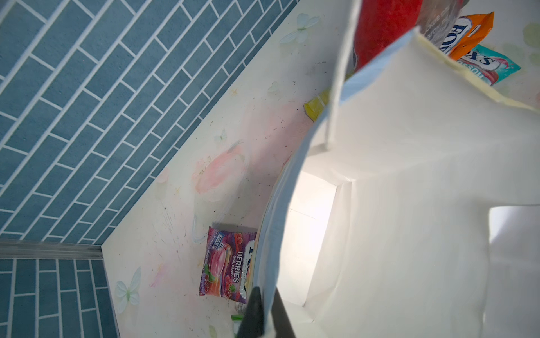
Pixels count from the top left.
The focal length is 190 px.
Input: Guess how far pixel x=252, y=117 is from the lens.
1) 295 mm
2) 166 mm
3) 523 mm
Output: 3)
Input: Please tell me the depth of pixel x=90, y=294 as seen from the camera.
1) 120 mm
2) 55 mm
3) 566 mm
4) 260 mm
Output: 3)
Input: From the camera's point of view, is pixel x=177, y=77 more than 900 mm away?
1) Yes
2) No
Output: 2)
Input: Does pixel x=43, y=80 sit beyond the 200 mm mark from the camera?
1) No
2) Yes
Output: 2)
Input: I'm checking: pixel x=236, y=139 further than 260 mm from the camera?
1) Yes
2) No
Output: 1)
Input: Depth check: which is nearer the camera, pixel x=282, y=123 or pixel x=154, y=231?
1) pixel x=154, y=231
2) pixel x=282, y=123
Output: 2)
